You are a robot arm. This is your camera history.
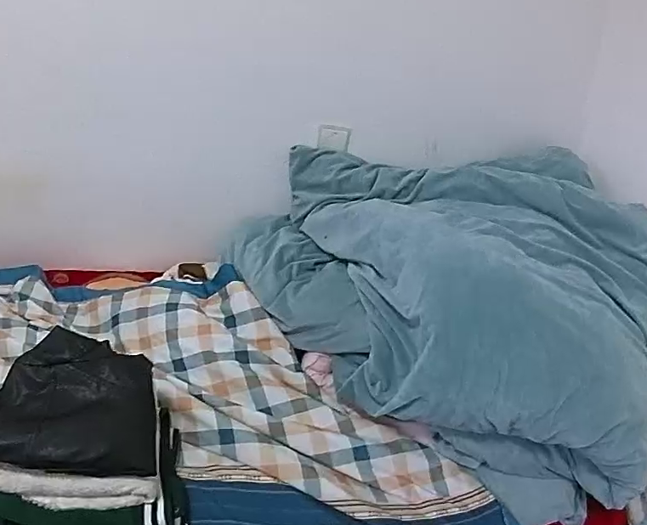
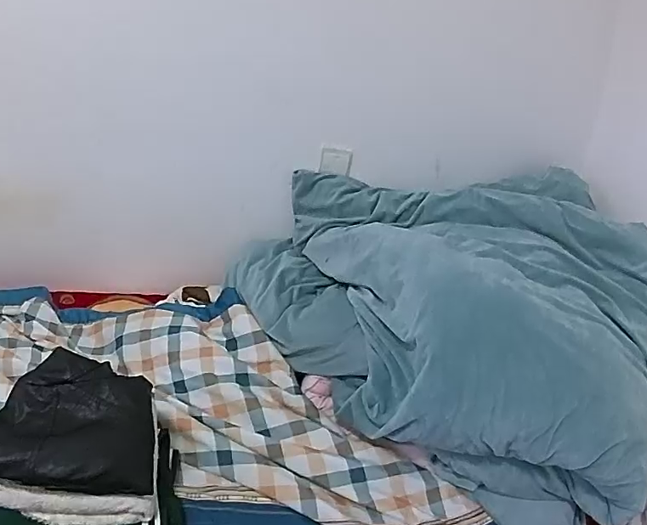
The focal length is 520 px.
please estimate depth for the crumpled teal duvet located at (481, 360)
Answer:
About 87.2 centimeters
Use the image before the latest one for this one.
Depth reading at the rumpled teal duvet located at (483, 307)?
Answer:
About 88.6 centimeters
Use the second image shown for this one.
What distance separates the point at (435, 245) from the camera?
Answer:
About 105.2 centimeters
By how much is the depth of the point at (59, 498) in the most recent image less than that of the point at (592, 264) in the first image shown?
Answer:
41.4 centimeters
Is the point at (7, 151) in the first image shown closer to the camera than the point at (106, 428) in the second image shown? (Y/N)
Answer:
N
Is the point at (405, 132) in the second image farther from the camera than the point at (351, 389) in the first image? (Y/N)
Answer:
Y
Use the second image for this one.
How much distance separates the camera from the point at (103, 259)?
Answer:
About 130.9 centimeters
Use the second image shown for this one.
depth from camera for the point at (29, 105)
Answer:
About 108.4 centimeters
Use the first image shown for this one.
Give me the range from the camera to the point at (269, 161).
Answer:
About 131.1 centimeters
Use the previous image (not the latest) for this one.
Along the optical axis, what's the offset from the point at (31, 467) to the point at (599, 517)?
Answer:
About 32.7 centimeters
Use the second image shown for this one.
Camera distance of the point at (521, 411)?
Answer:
About 84.5 centimeters
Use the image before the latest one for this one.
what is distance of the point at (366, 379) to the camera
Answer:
About 98.9 centimeters
